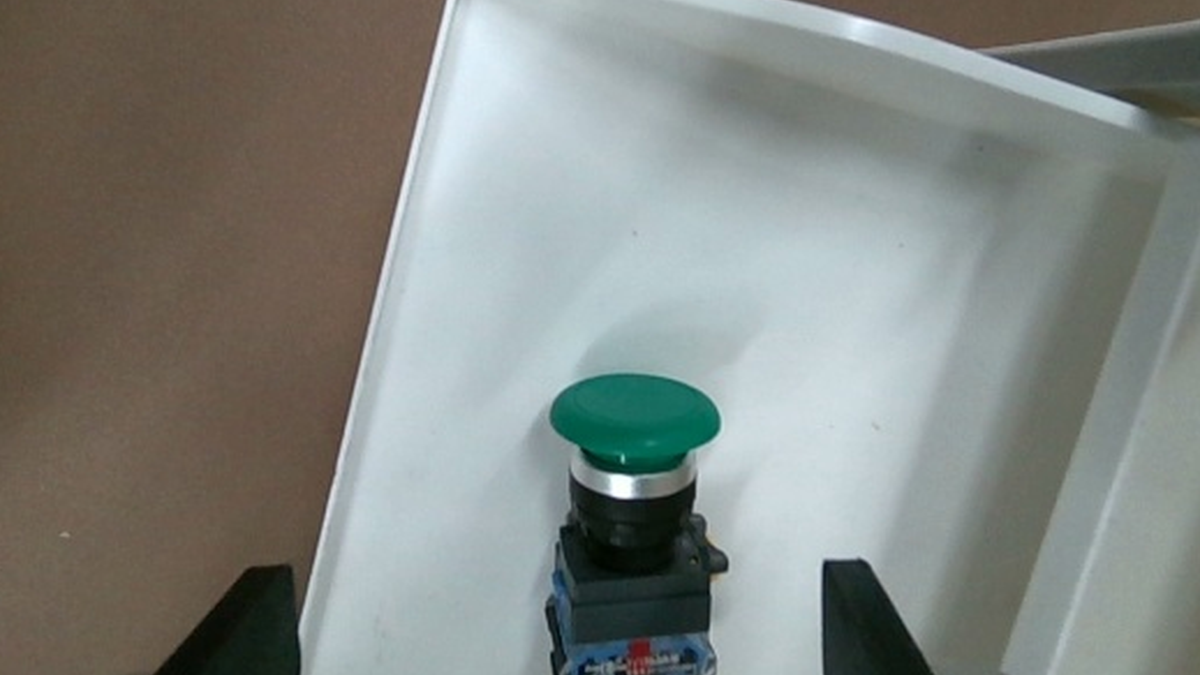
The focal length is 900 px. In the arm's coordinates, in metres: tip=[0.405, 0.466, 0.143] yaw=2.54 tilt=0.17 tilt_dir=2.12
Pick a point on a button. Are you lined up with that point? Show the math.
Button: at (634, 551)
Going straight down, the gripper lands at: (537, 459)
Offset right in the picture ~ 0.020 m
Offset up in the picture ~ -0.011 m
Picture right, in the arm's axes = (cos(yaw), sin(yaw)) = (cos(2.54), sin(2.54)) = (-0.824, 0.566)
Picture up, in the arm's axes = (-sin(yaw), cos(yaw)) = (-0.566, -0.824)
Move = offset right * picture right + offset up * picture up = 0.020 * (-0.824, 0.566) + (-0.011) * (-0.566, -0.824) = (-0.010, 0.020) m
Goal = tip + move = (0.405, 0.466) + (-0.010, 0.020) = (0.395, 0.486) m
Distance to move = sqrt((-0.010)**2 + 0.020**2) = 0.022 m
Lined up (within 0.02 m)? 0.022 >= 0.02, so no
